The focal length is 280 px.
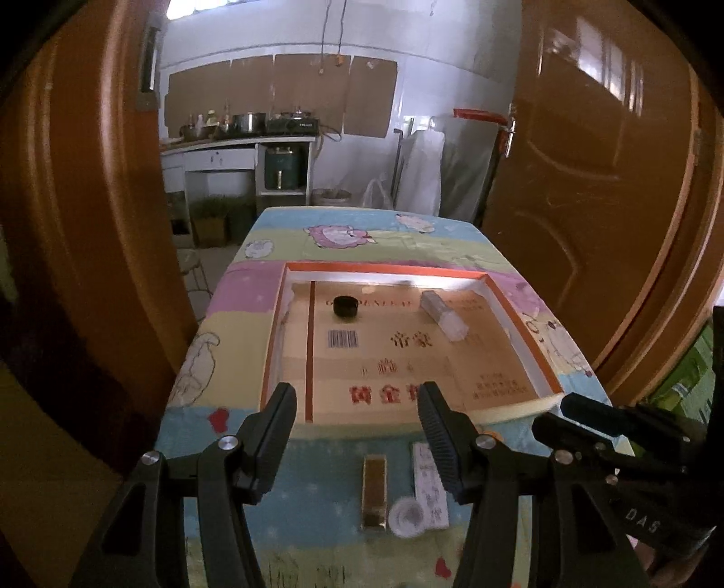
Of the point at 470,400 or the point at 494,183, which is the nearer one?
the point at 470,400

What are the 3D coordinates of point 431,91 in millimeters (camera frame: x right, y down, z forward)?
(543, -1704, 1539)

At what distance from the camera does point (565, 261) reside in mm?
632

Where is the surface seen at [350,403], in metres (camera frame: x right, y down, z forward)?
(-0.008, 0.079, 0.244)

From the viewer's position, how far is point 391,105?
1.618m

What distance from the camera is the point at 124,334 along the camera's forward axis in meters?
0.166

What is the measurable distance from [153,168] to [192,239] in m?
1.805

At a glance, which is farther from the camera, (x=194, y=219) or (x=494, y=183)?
(x=194, y=219)

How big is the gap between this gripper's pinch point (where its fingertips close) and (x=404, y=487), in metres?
0.122

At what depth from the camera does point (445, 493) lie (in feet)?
0.581

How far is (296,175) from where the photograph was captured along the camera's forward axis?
1556mm

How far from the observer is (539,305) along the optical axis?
0.417 metres

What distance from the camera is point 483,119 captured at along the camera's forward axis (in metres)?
1.163

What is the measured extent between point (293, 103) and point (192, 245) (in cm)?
125.8

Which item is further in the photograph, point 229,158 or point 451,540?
point 229,158

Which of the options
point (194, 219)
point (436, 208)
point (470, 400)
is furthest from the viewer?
point (194, 219)

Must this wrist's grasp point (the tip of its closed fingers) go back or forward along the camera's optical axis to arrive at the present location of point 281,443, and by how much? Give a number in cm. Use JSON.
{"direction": "back", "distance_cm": 4.0}

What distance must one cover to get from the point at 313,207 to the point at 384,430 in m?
0.564

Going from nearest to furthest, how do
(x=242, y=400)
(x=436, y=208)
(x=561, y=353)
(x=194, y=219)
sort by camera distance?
(x=242, y=400)
(x=561, y=353)
(x=436, y=208)
(x=194, y=219)

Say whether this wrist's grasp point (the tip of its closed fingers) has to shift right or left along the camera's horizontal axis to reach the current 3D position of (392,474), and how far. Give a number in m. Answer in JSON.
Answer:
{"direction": "right", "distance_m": 0.027}

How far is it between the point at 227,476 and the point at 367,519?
141 mm

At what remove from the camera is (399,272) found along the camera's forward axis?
0.382m

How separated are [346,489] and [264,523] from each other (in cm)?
6.9

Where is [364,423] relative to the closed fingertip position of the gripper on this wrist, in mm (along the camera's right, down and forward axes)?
(5, 46, 67)

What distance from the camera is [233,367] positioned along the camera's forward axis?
0.255 m

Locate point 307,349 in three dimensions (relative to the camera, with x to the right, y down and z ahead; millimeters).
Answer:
(-54, 35, 286)

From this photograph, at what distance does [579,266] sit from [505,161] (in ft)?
2.015
